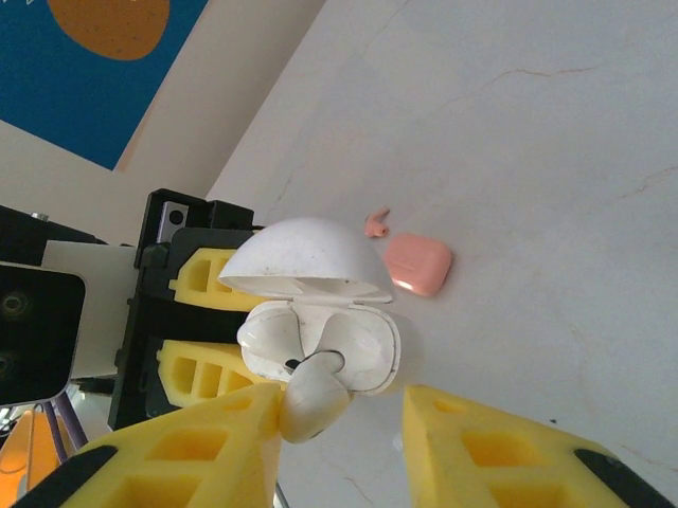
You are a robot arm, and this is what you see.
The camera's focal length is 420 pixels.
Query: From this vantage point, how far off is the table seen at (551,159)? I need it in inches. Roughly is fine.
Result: 12
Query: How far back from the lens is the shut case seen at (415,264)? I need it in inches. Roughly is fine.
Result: 13
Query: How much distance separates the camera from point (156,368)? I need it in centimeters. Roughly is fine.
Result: 14
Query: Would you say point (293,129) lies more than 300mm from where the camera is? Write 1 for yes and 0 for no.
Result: 1
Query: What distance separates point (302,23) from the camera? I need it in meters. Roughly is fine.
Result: 0.71
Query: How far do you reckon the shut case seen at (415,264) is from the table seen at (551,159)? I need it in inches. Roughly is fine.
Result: 5
